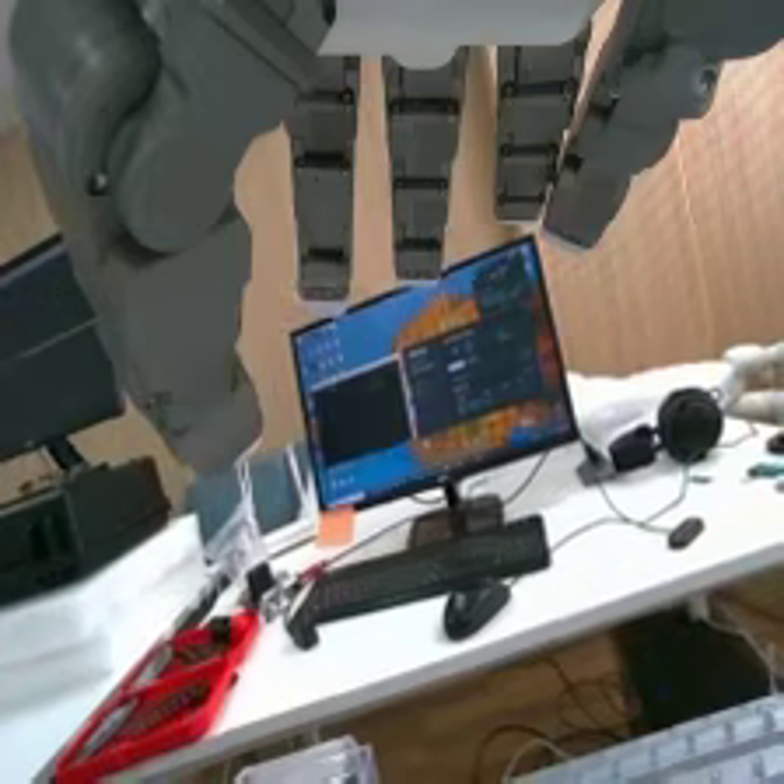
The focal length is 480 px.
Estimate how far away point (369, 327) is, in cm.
102.7
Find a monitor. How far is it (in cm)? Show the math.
Location: (435, 376)
Endpoints: (305, 418), (555, 337)
Size in the image = sqrt((555 - 305)^2 + (418 - 337)^2) = 263 px
Physical size ≈ 53.4 cm
Distance from the camera = focal length * physical size / size in the image = 480 * 53.4 / 263 = 97.5 cm
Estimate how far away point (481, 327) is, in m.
0.976
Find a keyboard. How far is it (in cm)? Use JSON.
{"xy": [418, 575], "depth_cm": 81.0}
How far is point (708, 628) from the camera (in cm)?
91.5
